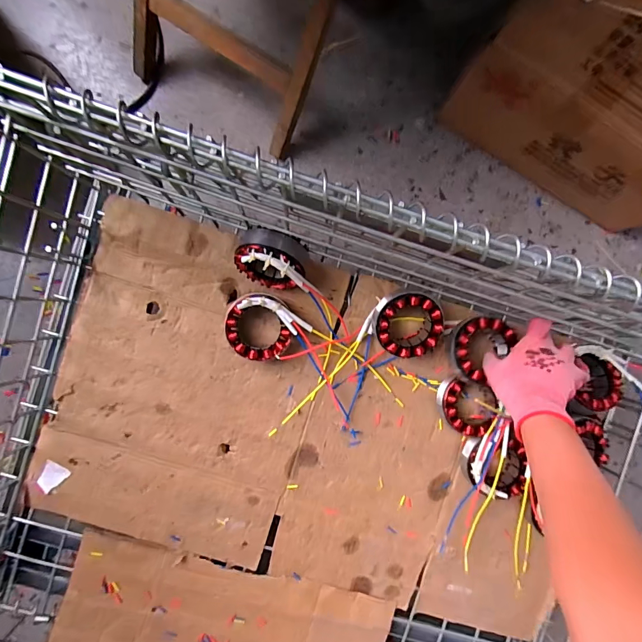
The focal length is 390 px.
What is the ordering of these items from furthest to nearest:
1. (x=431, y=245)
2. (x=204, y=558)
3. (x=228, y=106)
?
(x=228, y=106) > (x=204, y=558) > (x=431, y=245)

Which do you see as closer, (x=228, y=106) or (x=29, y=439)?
(x=29, y=439)

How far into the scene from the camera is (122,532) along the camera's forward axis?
52.8cm

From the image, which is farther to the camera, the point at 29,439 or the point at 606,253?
the point at 606,253

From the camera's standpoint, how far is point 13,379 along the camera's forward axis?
443 millimetres

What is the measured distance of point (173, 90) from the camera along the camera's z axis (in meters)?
0.637

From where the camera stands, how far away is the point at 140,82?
2.122 feet

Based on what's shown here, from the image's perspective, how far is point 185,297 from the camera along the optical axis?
0.522 m

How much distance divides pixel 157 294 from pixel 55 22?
0.504 meters

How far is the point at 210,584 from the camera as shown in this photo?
0.535 metres

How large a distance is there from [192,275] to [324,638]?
543 millimetres

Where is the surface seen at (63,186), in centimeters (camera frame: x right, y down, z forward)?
(-28.9, -15.0, 43.6)

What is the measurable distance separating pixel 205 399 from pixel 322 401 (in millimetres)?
160

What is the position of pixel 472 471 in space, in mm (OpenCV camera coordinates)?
(198, 197, 507)

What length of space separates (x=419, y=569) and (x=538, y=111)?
0.655 m

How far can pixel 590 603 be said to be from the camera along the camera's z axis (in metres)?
0.243

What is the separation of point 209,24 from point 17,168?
349 mm

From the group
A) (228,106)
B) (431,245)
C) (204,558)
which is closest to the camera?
(431,245)

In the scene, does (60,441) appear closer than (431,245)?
No

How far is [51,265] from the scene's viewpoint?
452mm

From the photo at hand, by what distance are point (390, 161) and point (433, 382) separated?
381 mm

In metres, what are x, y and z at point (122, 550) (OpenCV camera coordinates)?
(-0.270, 0.312, 0.528)

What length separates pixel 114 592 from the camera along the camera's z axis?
0.524m
